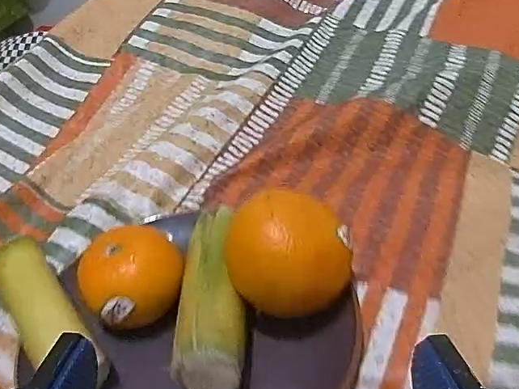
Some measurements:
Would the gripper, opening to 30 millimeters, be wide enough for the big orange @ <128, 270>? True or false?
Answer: false
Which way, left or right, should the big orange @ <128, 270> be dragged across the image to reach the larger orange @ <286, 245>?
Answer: right
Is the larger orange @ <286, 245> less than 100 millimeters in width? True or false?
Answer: true
